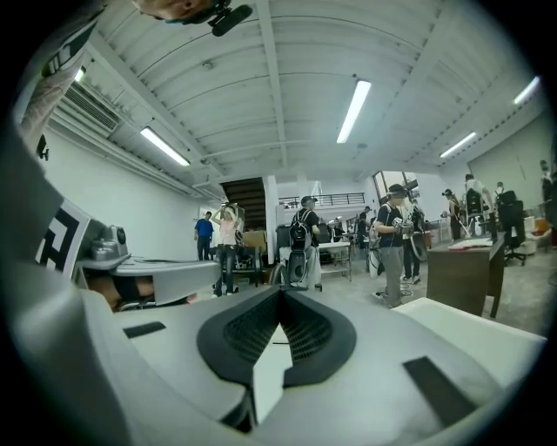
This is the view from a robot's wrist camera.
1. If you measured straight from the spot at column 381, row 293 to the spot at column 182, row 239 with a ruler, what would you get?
498 cm
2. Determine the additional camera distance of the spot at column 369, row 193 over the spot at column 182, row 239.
143 cm
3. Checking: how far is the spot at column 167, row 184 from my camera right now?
287 cm
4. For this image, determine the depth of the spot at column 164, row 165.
253 cm
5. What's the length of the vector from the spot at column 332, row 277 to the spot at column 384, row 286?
114 cm
